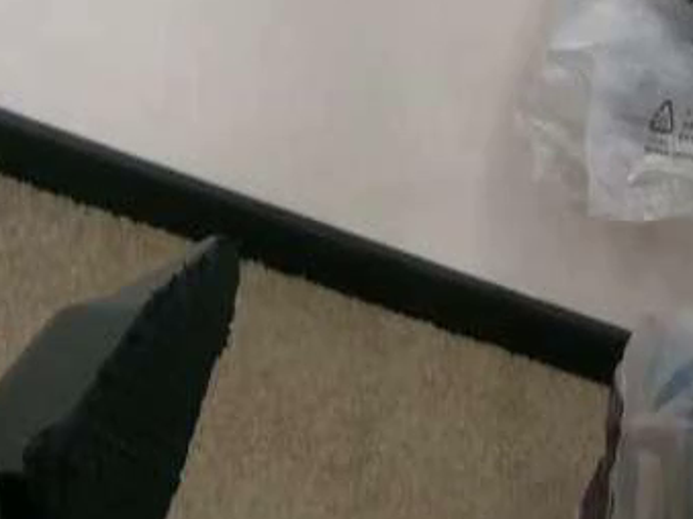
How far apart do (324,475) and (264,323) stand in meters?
0.12

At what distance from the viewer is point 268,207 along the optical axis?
58.1 centimetres

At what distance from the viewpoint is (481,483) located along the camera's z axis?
527mm

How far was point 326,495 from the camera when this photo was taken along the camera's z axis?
1.633 feet

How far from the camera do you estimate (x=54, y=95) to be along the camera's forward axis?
0.57 m

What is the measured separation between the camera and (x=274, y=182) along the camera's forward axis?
0.57 meters

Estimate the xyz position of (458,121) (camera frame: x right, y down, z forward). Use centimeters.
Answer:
(8.8, -8.0, 50.5)

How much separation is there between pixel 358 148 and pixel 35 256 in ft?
0.88

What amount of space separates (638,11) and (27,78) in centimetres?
46.5

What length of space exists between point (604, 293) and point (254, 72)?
0.33 meters

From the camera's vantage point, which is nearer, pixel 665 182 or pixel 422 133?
pixel 665 182

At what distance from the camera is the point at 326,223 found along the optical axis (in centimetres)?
58.0

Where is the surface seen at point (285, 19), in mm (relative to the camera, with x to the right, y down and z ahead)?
(-42, -131, 492)

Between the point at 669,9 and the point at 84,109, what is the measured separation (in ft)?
1.47

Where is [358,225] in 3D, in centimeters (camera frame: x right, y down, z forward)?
(1.3, -2.2, 57.4)

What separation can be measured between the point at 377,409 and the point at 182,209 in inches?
8.35

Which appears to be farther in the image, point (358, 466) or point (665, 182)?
point (358, 466)

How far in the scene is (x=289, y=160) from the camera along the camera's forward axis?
21.80 inches

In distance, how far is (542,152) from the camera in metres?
0.41

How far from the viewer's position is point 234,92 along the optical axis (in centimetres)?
53.3
